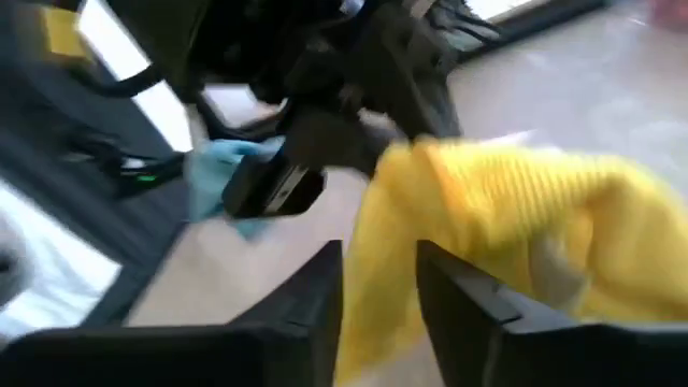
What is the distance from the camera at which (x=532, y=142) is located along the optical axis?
288 mm

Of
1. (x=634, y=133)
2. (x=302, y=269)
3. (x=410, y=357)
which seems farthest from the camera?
(x=634, y=133)

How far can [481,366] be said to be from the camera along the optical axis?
0.211 ft

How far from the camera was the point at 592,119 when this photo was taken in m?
0.28

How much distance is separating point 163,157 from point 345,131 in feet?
1.89

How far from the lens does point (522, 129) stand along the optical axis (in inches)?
12.10

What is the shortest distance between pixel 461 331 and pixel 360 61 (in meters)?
0.10

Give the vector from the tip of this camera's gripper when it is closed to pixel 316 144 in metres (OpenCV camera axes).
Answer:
(-0.025, -0.040, 0.038)

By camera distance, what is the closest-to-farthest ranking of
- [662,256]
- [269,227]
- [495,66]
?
[662,256] → [269,227] → [495,66]

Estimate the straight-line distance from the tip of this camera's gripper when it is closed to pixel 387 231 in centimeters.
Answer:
0.8

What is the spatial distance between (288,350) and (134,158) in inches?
26.65

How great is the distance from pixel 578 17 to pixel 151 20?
0.49 meters

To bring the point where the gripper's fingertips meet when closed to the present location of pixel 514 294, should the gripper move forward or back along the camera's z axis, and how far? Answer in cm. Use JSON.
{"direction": "back", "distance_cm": 3.9}

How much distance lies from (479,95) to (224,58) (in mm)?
319

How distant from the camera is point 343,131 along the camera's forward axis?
5.57 inches

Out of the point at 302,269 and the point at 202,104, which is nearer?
the point at 302,269

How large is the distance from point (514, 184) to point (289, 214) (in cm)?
13.8

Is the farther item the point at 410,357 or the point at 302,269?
the point at 410,357

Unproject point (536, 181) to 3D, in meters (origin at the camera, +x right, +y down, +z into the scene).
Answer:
(0.053, -0.004, 0.099)

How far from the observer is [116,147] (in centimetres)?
59.6

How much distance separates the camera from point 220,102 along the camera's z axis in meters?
0.56

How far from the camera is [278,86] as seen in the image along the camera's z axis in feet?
0.49

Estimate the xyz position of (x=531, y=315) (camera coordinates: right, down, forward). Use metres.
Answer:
(0.032, 0.021, 0.062)

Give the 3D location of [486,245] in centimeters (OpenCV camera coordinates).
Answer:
(3.9, 1.4, 9.9)

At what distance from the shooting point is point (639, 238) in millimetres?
108

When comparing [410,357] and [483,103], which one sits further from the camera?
[483,103]

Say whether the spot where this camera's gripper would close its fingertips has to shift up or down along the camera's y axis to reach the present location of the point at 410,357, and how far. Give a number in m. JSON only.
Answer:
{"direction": "down", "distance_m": 0.072}
